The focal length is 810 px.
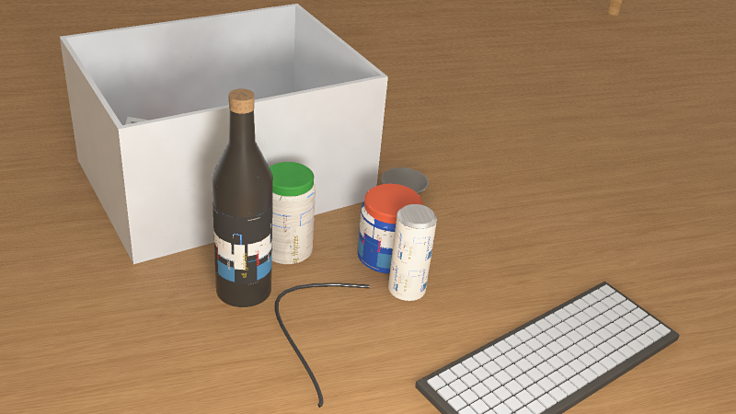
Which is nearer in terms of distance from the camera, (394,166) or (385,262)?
(385,262)

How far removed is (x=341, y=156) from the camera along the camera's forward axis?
1.24m

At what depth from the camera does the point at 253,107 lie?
0.96 m

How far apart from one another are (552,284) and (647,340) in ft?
0.53

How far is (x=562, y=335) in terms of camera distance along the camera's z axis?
107.9cm

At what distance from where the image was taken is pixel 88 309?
1067 millimetres

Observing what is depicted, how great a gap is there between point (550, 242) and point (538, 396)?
1.120 ft

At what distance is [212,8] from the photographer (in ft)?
6.29

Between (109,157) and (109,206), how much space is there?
0.11 meters

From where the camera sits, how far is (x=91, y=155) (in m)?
1.23

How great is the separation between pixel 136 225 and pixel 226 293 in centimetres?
16.0

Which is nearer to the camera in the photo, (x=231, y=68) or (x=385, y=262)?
(x=385, y=262)

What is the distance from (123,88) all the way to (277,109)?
0.33m

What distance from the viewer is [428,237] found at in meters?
1.07

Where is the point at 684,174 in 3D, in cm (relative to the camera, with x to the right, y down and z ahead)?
(57.2, -5.9, 147.0)

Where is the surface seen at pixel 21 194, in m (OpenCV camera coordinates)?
(-0.539, -0.019, 1.261)

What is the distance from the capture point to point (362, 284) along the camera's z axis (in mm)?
1144

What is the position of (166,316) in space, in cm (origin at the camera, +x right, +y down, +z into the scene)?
(-26.6, 14.5, 106.8)

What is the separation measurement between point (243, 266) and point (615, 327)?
1.652 feet

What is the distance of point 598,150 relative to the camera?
4.974 ft
